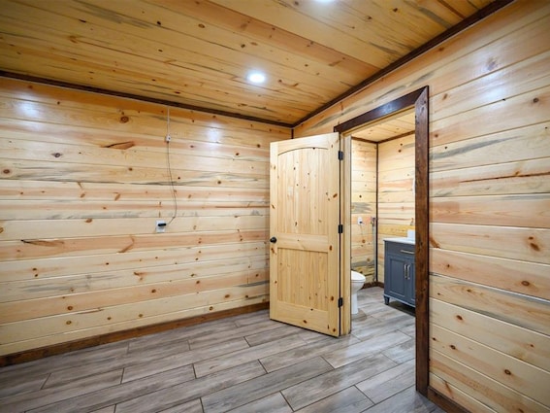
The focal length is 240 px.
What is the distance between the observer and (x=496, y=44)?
1.29m

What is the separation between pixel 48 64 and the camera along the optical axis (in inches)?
81.4

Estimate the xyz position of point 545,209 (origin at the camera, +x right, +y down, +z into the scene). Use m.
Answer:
(1.32, 0.01, 1.11)

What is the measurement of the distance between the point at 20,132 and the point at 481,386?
3.91 m

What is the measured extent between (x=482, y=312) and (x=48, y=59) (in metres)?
3.51

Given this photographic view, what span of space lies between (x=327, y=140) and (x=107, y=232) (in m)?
2.40

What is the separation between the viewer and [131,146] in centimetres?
259

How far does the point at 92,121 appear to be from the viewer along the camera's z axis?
2.46m

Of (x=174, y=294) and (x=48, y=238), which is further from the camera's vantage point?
(x=174, y=294)

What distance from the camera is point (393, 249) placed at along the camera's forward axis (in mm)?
3213

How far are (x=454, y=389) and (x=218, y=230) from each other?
2.50m

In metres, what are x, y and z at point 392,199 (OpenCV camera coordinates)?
(1.90, -0.11, 3.81)

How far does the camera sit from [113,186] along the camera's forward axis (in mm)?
2531

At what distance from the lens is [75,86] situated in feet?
7.85

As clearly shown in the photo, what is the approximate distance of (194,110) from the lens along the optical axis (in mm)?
2834

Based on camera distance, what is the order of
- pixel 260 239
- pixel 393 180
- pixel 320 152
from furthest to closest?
pixel 393 180
pixel 260 239
pixel 320 152

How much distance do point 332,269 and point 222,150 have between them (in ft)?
6.17

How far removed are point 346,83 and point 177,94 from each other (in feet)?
5.57

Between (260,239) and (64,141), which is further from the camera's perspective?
(260,239)

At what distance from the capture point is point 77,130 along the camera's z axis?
94.7 inches

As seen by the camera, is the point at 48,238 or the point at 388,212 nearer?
the point at 48,238

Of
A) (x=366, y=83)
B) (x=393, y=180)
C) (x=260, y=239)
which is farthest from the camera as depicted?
(x=393, y=180)

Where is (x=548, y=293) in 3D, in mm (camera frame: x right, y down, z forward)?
(1310, 417, 1091)
